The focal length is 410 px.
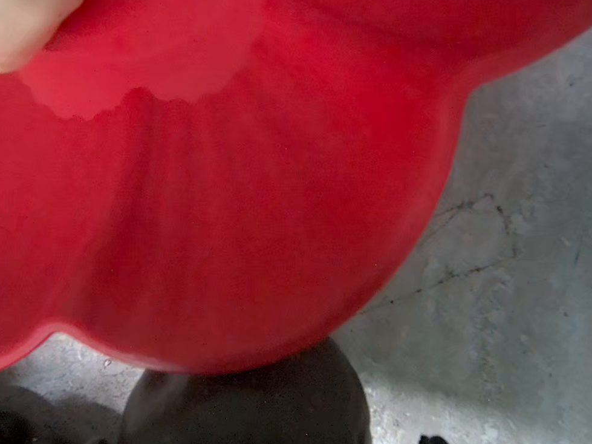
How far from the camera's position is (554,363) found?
12.2 cm

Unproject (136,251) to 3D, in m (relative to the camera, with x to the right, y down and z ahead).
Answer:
(-0.038, 0.007, 0.094)

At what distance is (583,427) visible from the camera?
4.84 inches

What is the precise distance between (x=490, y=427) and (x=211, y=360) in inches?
3.70

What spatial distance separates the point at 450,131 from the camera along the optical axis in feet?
0.22

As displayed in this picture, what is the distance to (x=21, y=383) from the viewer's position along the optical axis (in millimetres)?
141

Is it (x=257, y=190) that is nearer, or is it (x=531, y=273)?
(x=257, y=190)

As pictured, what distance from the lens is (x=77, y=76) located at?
12.3 cm

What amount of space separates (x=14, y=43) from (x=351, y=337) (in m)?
0.12

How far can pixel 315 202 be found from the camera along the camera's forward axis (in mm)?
85

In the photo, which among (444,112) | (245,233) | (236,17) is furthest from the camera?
(236,17)

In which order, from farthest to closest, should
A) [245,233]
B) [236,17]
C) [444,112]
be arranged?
1. [236,17]
2. [245,233]
3. [444,112]

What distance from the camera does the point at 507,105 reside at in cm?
11.5

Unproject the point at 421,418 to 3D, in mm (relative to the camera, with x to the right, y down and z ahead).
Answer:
(38, 56, 127)

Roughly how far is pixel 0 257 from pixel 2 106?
0.05 m

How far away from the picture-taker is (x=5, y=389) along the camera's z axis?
142 mm

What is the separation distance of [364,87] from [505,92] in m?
0.05

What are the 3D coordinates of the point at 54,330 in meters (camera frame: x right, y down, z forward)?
(-0.050, 0.021, 0.081)

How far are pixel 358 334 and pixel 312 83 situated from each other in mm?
70

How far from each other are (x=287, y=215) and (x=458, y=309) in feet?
0.21

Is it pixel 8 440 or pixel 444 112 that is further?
pixel 8 440

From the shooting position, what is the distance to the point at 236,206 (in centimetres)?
9.7

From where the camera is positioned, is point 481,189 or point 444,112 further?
point 481,189
